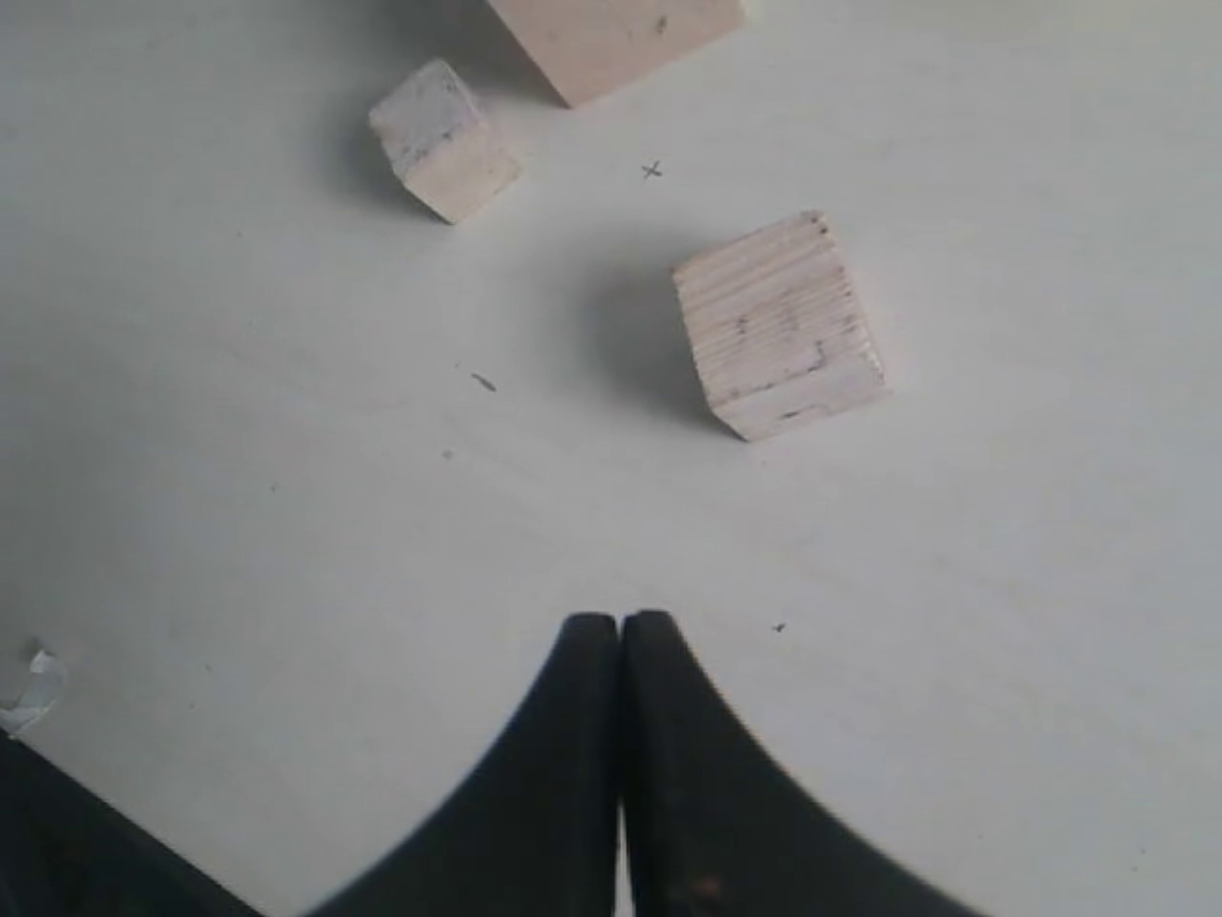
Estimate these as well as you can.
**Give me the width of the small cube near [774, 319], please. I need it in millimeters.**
51

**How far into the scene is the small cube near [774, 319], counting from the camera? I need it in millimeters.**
283

